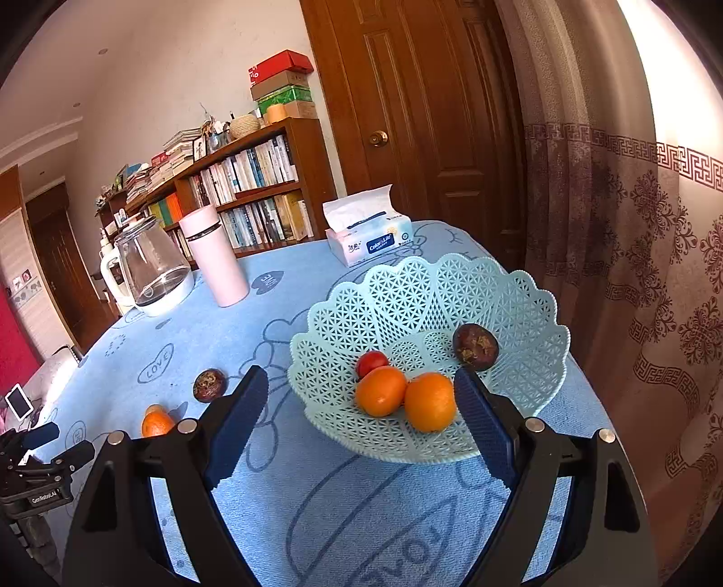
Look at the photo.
Relative to the camera, the lattice basket at (x=452, y=289) sits at a depth of 10.8in.
Comparing how far point (x=530, y=175) and point (x=266, y=165) are from the camera, the farther is point (x=266, y=165).
From the camera's viewpoint, the closer of point (x=577, y=165) and point (x=393, y=123) is point (x=577, y=165).
Looking through the camera, point (x=505, y=261) is about 43.6in away.
When point (x=364, y=363) and point (x=587, y=211) are compared by camera distance, the farther is point (x=587, y=211).
